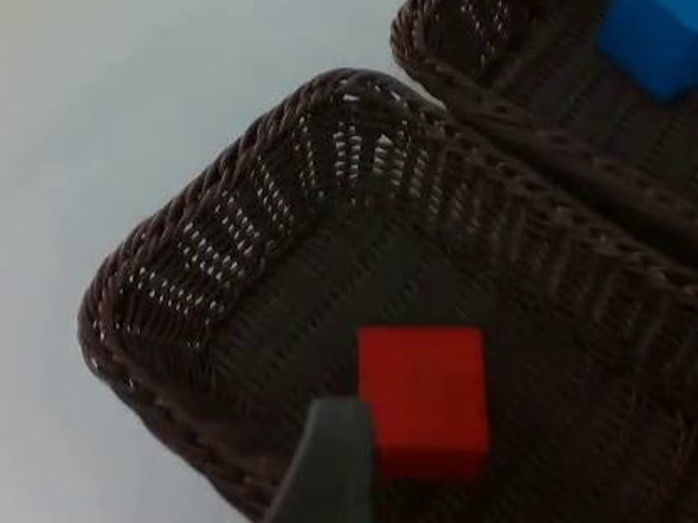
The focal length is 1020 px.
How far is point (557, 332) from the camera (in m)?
0.465
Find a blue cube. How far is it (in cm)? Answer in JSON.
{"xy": [683, 12], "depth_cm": 48.9}
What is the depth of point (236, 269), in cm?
47.9
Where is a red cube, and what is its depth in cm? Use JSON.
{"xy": [421, 374], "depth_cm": 40.6}
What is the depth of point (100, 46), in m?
0.589
